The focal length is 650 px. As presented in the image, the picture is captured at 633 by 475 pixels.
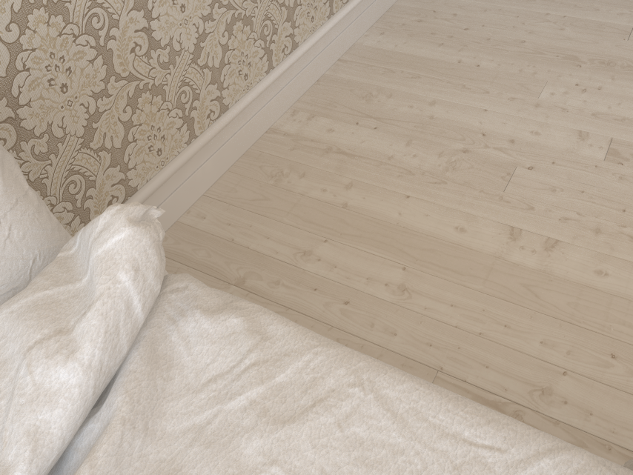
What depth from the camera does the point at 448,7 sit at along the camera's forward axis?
241cm

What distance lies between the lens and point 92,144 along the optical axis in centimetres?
135

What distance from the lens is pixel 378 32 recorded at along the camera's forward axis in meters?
2.31

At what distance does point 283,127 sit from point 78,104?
0.76 m

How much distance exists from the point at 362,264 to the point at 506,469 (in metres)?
0.87

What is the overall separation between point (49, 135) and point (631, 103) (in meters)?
1.58

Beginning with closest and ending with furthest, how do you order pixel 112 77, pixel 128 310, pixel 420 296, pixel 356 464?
pixel 356 464 → pixel 128 310 → pixel 112 77 → pixel 420 296

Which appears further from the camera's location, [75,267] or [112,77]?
[112,77]

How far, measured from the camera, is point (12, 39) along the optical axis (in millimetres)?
1103

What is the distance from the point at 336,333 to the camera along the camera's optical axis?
139cm

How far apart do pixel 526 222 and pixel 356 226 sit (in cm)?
40

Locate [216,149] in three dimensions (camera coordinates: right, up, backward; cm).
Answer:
(-27, 24, -174)

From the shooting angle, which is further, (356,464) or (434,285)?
(434,285)

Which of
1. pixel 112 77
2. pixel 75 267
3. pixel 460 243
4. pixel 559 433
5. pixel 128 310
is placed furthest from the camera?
pixel 460 243

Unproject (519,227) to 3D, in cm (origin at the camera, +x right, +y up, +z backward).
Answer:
(48, 2, -157)

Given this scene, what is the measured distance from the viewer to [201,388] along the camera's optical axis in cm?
75

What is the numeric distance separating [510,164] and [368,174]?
37 cm

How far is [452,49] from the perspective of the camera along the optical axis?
7.16 ft

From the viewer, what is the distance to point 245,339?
2.58ft

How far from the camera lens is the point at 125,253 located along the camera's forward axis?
73 cm

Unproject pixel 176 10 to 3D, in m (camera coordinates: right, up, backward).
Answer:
(-0.32, 0.52, -1.44)

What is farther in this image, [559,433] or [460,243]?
[460,243]

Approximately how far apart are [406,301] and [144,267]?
807 mm
